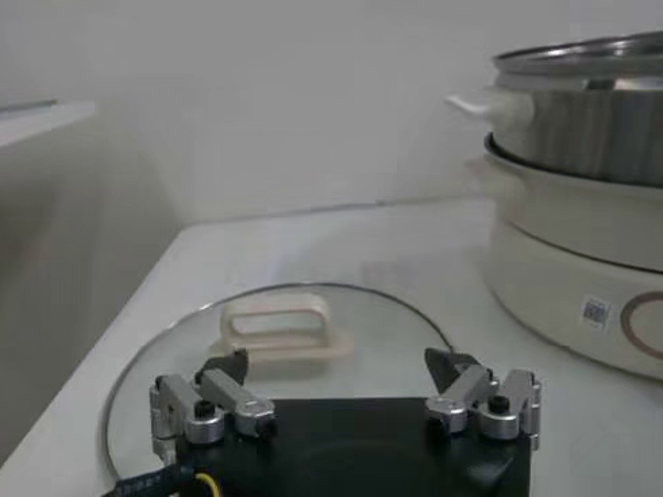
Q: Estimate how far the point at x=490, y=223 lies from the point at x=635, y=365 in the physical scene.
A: 12.5 inches
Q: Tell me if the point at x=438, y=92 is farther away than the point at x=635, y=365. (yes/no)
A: yes
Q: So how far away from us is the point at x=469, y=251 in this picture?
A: 21.3 inches
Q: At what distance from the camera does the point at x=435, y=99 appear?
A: 25.8 inches
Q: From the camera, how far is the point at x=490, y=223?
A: 24.0 inches
